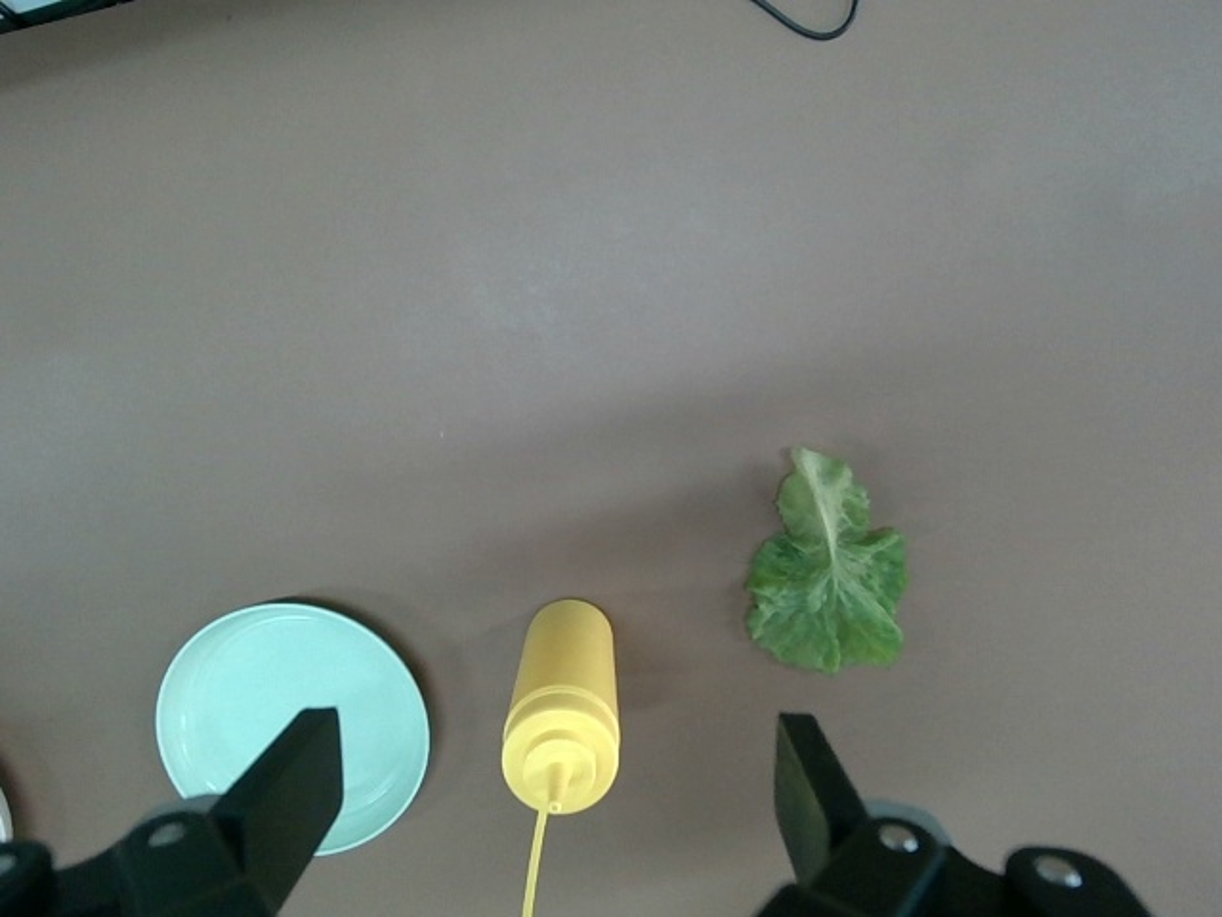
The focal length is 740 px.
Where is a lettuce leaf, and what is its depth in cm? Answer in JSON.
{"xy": [829, 577], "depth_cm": 52.1}
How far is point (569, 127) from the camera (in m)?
0.49
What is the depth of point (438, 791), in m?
0.57
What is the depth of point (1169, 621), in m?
0.55
